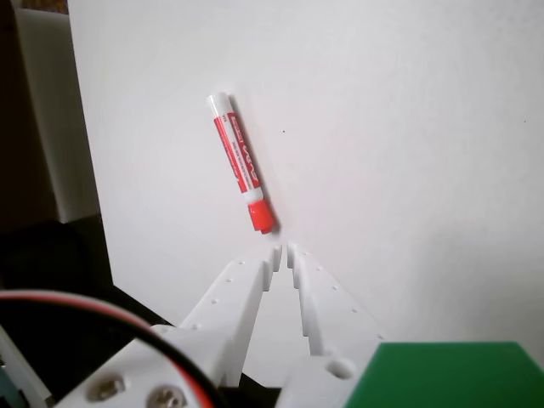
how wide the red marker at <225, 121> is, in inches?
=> The width of the red marker at <225, 121> is 0.7 inches.
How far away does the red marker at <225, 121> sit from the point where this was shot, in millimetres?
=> The depth of the red marker at <225, 121> is 243 millimetres.
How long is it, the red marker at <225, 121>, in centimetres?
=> The true length of the red marker at <225, 121>, not its pixel size, is 12.3 centimetres.
